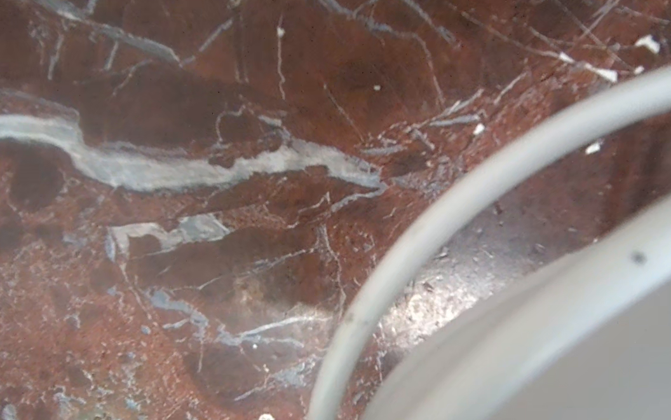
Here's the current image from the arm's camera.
<question>Is the point at <590, 26> nearer to the camera than the point at <189, 372>, or the other way round?</question>
<answer>the point at <590, 26></answer>
<question>what is distance of the point at <25, 225> to the camera</question>
<answer>126 millimetres</answer>
<question>Give me the range from the camera to the point at <0, 280>.</question>
<answer>131 millimetres</answer>
<question>How far from the camera would you say the point at <158, 185> is?</question>
<answer>121 millimetres</answer>
<question>Give an estimate of the distance between the point at <66, 89> and the point at <492, 254>.</question>
<answer>123 millimetres</answer>
<question>Where along the depth axis is the point at <66, 89>, counting from the camera?</question>
<answer>115 millimetres</answer>
